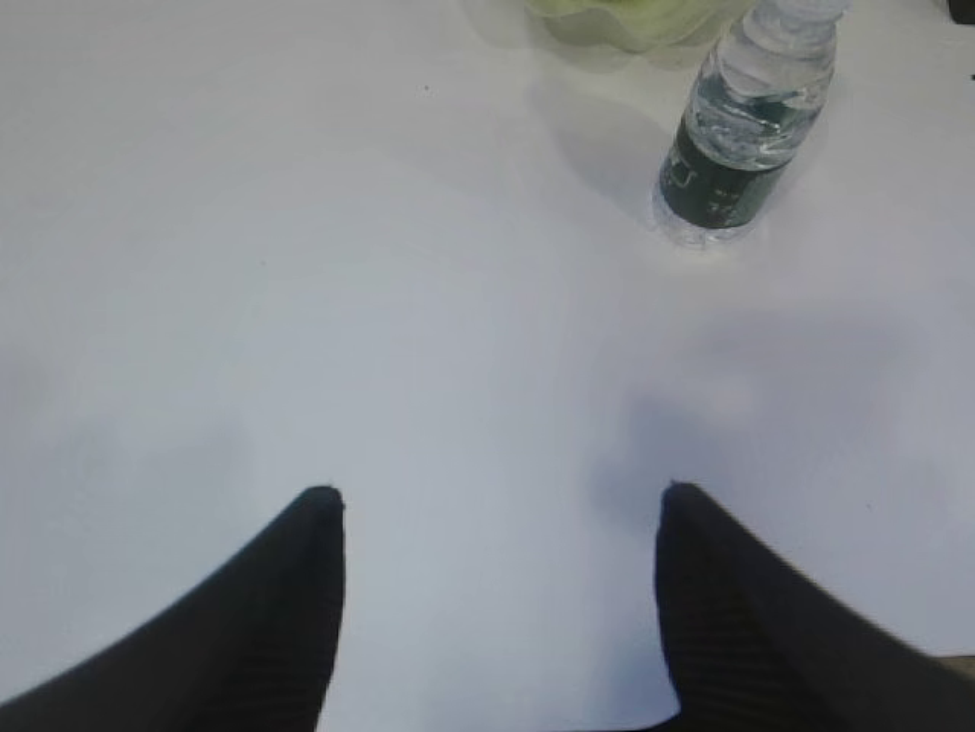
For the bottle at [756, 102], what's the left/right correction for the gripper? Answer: 11.1 centimetres right.
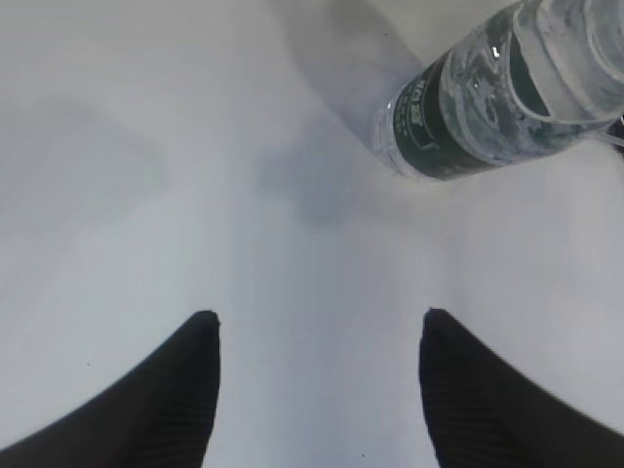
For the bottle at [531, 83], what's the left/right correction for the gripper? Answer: 7.0 centimetres right.
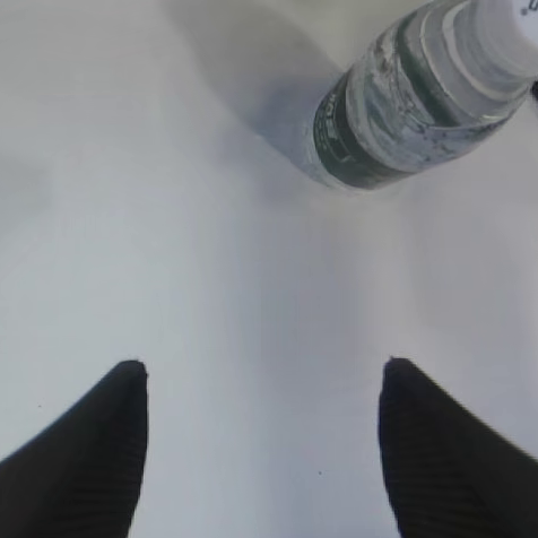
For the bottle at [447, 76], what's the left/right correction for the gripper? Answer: 5.9 centimetres right.
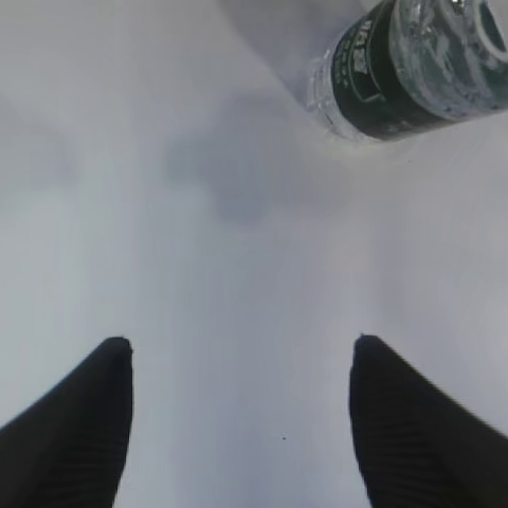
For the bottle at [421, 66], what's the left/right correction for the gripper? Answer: 6.2 centimetres right.
